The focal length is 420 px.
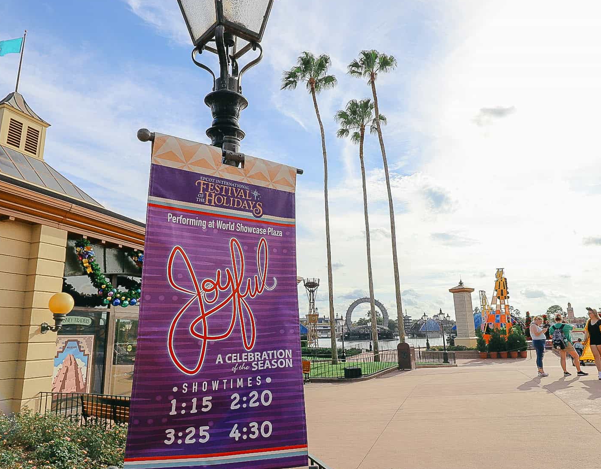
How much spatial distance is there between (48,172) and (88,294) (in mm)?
4901

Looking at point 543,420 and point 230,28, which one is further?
point 543,420

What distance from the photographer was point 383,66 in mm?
30356

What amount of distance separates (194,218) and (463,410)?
8551 millimetres

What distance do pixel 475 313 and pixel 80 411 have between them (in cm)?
4145

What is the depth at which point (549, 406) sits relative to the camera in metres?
8.57

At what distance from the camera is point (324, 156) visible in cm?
3205

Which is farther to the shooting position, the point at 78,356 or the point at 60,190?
the point at 60,190

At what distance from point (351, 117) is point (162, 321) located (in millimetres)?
32961

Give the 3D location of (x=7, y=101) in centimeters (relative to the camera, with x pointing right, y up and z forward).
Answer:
(-920, 419, 1345)

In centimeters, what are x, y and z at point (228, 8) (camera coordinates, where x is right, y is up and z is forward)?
(-52, 163, 305)

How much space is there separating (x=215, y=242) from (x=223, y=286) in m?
0.27

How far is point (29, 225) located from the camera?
31.1 ft

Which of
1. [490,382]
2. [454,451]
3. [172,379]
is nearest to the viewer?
[172,379]

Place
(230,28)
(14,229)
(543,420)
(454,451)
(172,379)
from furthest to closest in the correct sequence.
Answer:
1. (14,229)
2. (543,420)
3. (454,451)
4. (230,28)
5. (172,379)

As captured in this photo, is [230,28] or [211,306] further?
[230,28]

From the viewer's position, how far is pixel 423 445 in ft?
22.2

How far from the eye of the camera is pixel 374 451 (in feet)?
22.1

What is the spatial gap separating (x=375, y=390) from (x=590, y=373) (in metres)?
6.78

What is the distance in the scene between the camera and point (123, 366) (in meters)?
11.7

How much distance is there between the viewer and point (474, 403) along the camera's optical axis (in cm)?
963

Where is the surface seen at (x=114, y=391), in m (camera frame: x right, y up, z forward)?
(-4.90, -4.13, 11.36)

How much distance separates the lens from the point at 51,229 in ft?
31.8
